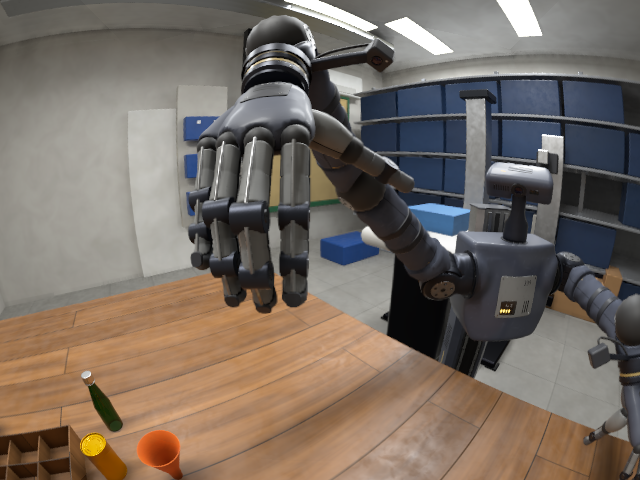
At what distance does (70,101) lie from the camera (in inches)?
85.48

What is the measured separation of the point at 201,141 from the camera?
16.0 cm

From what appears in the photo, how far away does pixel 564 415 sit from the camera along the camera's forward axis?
3.414 ft

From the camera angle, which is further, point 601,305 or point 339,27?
point 339,27

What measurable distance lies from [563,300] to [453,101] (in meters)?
2.658

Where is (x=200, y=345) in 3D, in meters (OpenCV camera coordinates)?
(-0.341, 0.301, 0.718)

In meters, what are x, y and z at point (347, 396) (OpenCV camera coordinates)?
(0.061, 0.345, 0.554)

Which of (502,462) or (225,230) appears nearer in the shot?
(225,230)

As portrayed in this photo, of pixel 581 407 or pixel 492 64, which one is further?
pixel 492 64

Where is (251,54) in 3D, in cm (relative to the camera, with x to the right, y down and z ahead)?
(-6.0, -16.3, 20.6)

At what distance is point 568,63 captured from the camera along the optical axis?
8.073 feet

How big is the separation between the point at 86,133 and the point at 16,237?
1614 mm

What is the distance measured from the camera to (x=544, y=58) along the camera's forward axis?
9.008ft

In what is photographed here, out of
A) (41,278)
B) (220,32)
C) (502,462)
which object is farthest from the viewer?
(220,32)

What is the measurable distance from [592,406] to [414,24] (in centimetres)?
449.1

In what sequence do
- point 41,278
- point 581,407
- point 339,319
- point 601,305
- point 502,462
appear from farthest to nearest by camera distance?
point 41,278
point 581,407
point 339,319
point 601,305
point 502,462

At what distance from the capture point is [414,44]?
3.600 metres

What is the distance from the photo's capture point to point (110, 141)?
2669mm

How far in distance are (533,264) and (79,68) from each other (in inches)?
174.13

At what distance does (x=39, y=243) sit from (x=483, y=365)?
481.0cm

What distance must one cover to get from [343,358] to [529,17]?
4047 mm

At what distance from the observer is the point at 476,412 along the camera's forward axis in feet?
1.508

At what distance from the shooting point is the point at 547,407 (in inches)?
45.45
